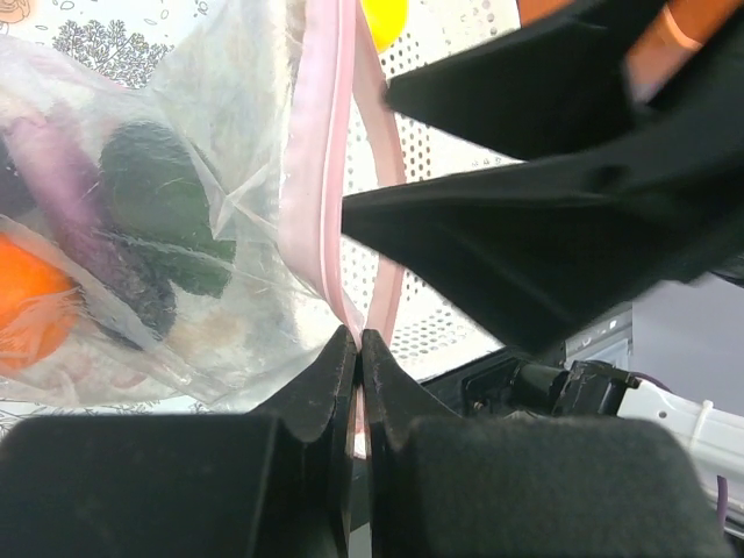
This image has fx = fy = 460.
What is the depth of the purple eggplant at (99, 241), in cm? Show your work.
Real size ≈ 16.1 cm
Edges: (23, 117), (159, 338)
Size in the image = √((159 − 23)² + (338 − 117)²) = 259 px
Depth = focal length × real size ÷ size in the image = 460 × 16.1 ÷ 259 = 28.6 cm
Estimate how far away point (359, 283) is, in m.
0.427
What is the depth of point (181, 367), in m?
0.339
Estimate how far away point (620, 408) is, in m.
0.452
